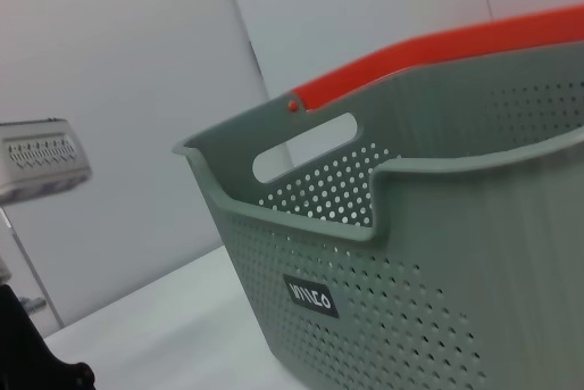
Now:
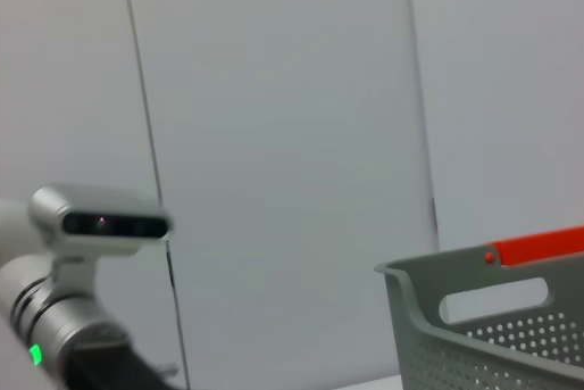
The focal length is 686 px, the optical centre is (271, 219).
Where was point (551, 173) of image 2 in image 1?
out of view
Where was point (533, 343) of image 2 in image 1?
[352, 179]
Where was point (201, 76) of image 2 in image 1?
out of view
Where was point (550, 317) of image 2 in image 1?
[363, 150]
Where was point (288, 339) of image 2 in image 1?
[137, 223]
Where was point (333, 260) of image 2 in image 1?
[163, 133]
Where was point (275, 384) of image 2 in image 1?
[136, 269]
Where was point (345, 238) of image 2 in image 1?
[170, 106]
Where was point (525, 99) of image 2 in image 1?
out of view
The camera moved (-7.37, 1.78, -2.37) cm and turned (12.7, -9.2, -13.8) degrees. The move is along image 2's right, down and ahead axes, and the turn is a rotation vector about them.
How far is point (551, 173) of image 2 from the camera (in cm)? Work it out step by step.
In image 1: out of view, so can't triangulate
Depth ≈ 74.1 cm
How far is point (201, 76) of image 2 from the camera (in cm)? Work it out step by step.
In image 1: out of view, so can't triangulate
Depth ≈ 87.8 cm
